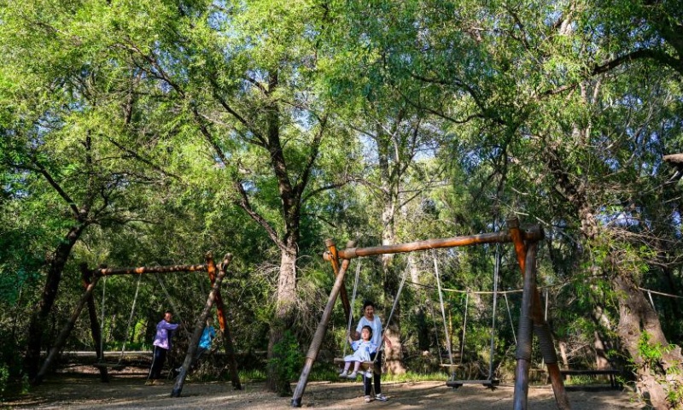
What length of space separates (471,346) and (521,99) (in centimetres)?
957

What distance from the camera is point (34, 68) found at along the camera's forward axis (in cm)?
985

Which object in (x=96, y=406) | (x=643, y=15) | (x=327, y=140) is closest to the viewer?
(x=643, y=15)

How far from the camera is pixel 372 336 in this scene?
8164 mm

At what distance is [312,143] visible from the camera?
397 inches

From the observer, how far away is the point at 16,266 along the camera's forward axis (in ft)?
24.4

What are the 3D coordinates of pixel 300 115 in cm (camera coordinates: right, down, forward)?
(-73, -157, 1027)

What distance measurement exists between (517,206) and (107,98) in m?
7.92

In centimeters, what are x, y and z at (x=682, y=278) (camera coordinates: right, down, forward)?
(917, 196, 1566)

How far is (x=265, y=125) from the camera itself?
9.92 meters

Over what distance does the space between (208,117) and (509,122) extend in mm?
5200

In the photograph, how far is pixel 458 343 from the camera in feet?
60.1

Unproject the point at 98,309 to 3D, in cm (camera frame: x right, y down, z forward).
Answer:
(-665, 287, 1595)

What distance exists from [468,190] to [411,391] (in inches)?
305

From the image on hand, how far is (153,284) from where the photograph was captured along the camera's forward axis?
14453mm

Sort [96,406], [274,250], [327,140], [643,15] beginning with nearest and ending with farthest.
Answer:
[643,15]
[96,406]
[327,140]
[274,250]

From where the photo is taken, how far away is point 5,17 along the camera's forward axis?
404 inches

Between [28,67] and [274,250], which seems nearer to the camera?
[28,67]

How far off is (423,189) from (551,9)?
6.15 metres

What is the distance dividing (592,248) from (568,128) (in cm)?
167

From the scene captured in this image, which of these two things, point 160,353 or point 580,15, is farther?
point 160,353

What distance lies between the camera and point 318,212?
16.6 metres
